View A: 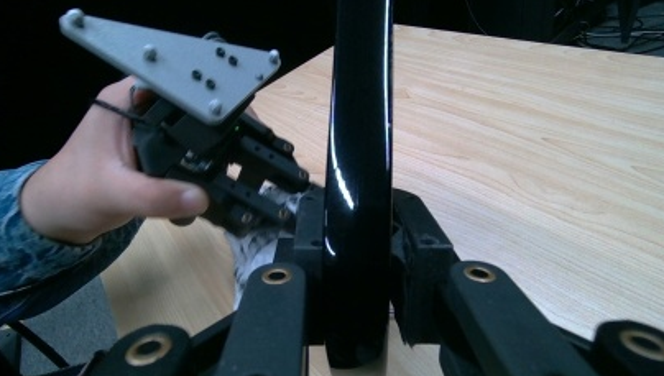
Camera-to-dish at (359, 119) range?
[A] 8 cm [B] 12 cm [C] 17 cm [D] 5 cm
A
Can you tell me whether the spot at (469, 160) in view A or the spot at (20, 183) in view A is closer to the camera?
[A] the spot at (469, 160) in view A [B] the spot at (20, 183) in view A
B
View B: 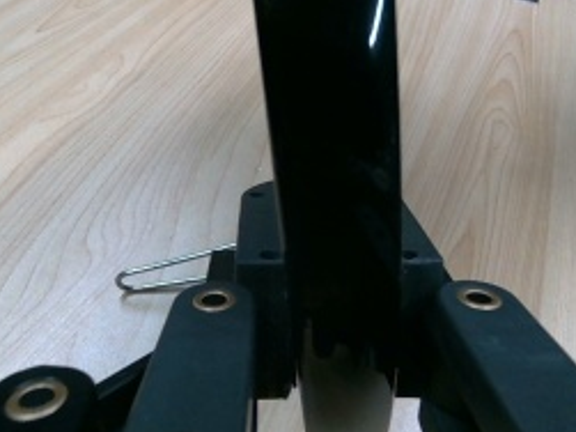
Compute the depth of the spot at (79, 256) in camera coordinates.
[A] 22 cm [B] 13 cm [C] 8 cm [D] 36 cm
A
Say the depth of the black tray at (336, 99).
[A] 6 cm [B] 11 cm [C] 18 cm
A
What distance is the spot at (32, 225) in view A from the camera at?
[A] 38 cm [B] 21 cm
B
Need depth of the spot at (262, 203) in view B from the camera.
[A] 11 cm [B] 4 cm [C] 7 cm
A
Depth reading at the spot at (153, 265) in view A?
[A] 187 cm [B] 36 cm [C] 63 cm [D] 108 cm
B
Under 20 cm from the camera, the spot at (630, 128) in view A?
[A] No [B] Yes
A
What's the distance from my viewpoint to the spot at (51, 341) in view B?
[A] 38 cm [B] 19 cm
B
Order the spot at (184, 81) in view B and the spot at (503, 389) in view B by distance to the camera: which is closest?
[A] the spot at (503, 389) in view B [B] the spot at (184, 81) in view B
A
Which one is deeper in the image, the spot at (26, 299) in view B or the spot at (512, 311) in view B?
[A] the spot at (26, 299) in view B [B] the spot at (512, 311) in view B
A
